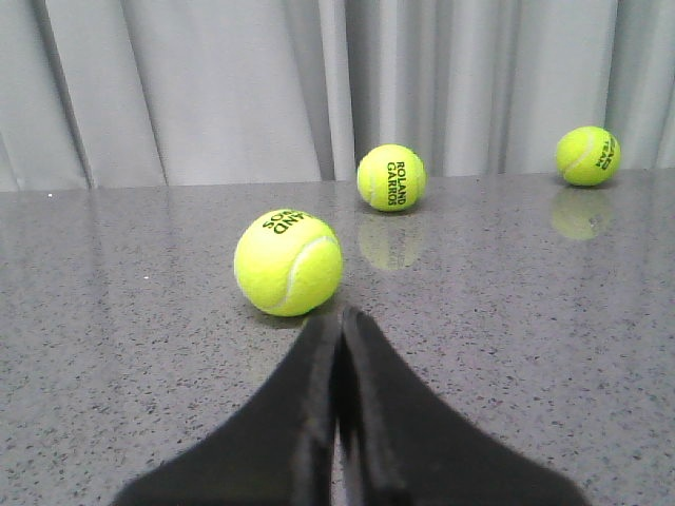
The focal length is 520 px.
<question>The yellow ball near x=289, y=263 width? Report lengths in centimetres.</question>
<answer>6.8</answer>
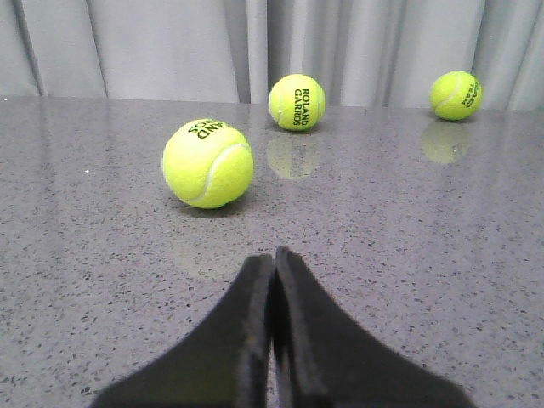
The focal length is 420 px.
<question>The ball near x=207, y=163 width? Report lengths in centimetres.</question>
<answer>6.7</answer>
